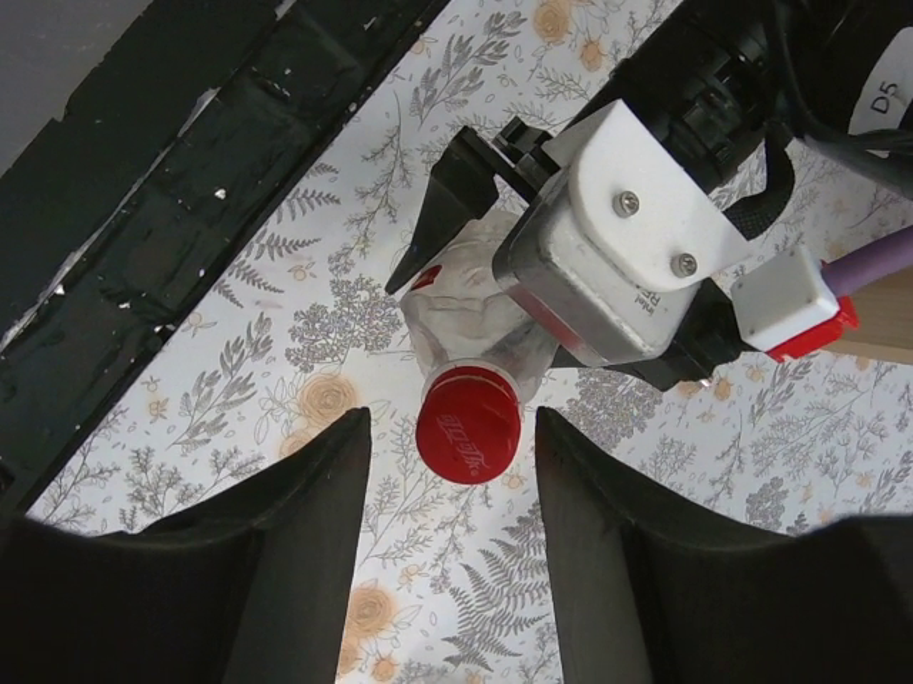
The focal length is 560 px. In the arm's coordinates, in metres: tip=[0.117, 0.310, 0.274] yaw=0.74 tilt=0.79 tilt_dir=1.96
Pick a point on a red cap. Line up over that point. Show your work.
Red cap: at (467, 431)
Spot straight below the gripper: (445, 415)
Offset right in the picture ≈ 0.005 m
Offset up in the picture ≈ -0.005 m
Picture right, in the arm's axes = (cos(yaw), sin(yaw)) = (cos(0.74), sin(0.74)) = (0.738, 0.674)
Picture up, in the arm's axes = (-sin(yaw), cos(yaw)) = (-0.674, 0.738)
Move = offset right · picture right + offset up · picture up = 0.005 · (0.738, 0.674) + (-0.005) · (-0.674, 0.738) = (0.007, 0.000) m
Goal = tip + move = (0.117, 0.310) + (0.007, 0.000) = (0.124, 0.310) m
Length of the move = √(0.007² + 0.000²) = 0.007 m
Lined up before moving (within 0.02 m)? 0.007 < 0.02, so yes
